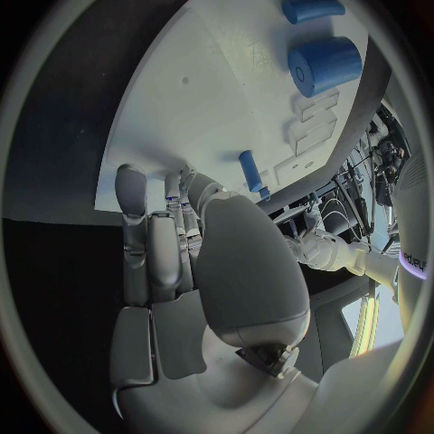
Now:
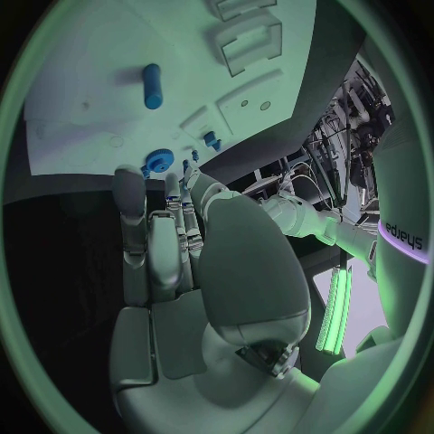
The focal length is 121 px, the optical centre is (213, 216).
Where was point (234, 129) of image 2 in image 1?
[281, 182]
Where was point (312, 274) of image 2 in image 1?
[341, 305]
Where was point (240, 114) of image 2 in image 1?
[289, 173]
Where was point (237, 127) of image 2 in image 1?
[284, 181]
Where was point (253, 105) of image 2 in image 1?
[301, 166]
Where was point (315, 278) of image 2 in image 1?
[344, 309]
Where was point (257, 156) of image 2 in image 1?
[291, 195]
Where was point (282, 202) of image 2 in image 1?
[319, 242]
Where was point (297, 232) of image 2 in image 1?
[331, 267]
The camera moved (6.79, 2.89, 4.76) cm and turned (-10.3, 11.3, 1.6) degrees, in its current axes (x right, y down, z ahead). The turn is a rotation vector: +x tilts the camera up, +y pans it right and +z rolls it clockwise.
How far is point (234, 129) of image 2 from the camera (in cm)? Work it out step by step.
Match in image 1: (281, 182)
Lens distortion: too large to triangulate
Depth by eye ≈ 23.4 cm
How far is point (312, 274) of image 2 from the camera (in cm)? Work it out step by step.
Match in image 1: (341, 305)
Lens distortion: too large to triangulate
Depth by eye ≈ 193.1 cm
